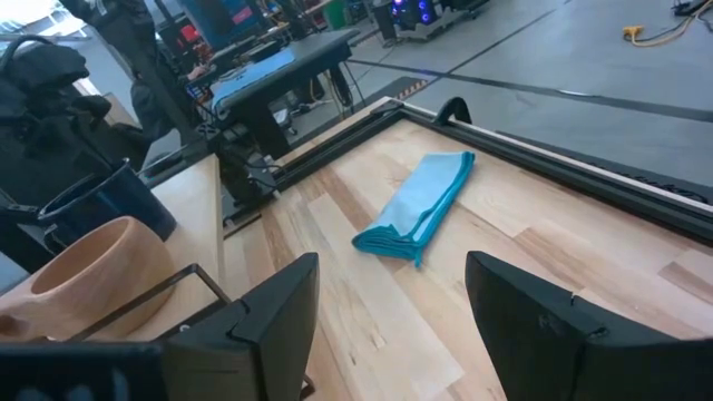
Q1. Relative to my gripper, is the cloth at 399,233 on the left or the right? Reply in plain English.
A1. Easy: right.

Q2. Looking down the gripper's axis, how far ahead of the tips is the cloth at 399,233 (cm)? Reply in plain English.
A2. Something like 32.0 cm.

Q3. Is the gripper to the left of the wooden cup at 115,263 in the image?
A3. no

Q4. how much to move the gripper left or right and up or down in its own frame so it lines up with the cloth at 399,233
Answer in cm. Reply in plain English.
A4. In the tool frame, pointing the fingers straight at the cloth at 399,233 calls for a shift of 4.2 cm right and 14.1 cm down.

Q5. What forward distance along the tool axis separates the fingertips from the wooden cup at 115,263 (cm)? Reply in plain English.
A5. Approximately 13.8 cm.

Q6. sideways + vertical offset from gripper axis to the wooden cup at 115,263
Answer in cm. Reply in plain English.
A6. The gripper should go 19.1 cm left and 8.0 cm down.

